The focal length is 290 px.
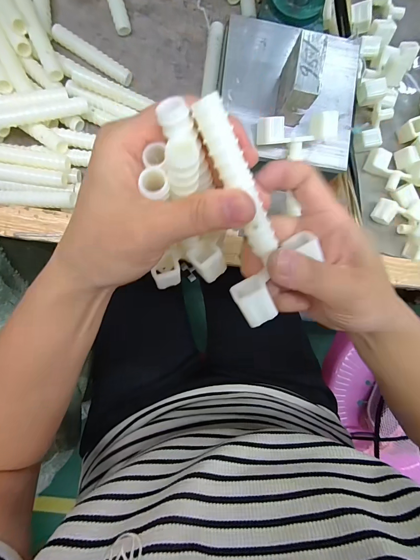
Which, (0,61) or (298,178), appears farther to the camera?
(0,61)

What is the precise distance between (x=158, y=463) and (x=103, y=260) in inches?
7.74

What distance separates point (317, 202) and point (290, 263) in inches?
1.83

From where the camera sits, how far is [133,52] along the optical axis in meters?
0.291

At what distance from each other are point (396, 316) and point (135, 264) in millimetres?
175

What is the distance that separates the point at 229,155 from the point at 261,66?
18.3 centimetres

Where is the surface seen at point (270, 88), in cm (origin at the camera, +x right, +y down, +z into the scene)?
(5.3, -16.9, 25.6)

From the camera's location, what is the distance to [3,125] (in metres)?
0.249

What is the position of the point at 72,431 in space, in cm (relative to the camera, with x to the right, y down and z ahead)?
(-16.9, 18.7, 35.8)

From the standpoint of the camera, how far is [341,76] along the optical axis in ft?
0.868

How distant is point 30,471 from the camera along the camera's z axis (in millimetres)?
247

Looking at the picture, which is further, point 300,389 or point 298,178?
point 300,389

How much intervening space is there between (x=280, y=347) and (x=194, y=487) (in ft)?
0.854

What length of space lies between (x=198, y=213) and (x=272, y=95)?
0.610 ft

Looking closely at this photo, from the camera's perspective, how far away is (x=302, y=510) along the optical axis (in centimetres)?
21.1

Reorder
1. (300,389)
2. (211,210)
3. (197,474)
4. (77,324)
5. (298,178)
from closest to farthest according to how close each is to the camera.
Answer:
(211,210)
(298,178)
(77,324)
(197,474)
(300,389)

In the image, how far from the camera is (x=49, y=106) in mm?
253

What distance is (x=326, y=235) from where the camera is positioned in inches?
6.77

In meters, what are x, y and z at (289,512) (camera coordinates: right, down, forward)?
(0.058, 0.168, 0.211)

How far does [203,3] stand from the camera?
0.979 feet

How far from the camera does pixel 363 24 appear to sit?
0.997ft

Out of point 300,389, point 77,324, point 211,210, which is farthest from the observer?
point 300,389

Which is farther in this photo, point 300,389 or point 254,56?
point 300,389
